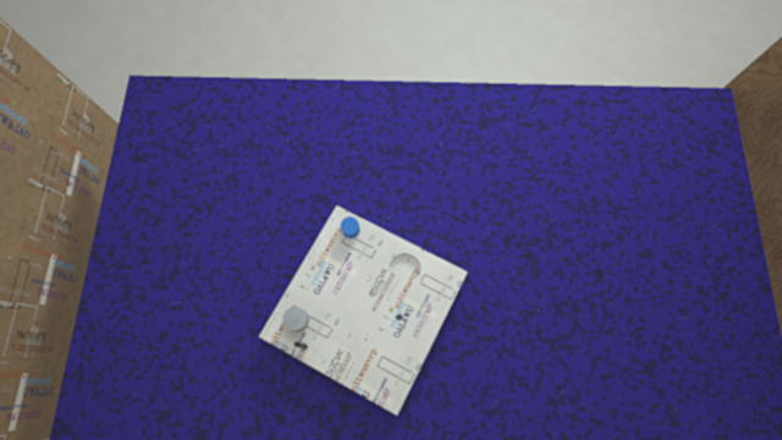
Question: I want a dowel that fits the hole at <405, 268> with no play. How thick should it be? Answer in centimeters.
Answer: 4.2 cm

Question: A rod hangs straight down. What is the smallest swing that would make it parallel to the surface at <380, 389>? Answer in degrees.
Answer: 90 degrees

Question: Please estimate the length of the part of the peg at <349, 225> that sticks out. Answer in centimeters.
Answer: 2.1 cm

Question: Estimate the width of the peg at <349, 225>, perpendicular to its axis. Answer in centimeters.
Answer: 2.4 cm

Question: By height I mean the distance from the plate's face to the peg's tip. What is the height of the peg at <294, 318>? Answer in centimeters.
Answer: 2.2 cm

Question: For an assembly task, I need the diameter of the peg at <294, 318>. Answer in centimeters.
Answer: 2.9 cm

